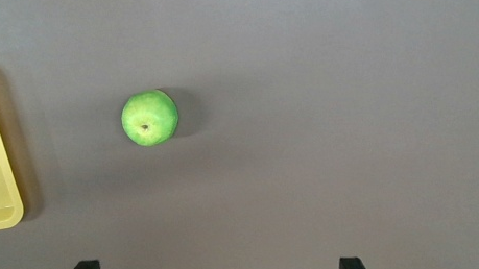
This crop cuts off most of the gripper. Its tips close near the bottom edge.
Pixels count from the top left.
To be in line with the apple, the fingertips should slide 12.0 centimetres to the left.
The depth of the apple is 55.1 centimetres.
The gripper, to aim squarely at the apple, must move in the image up.
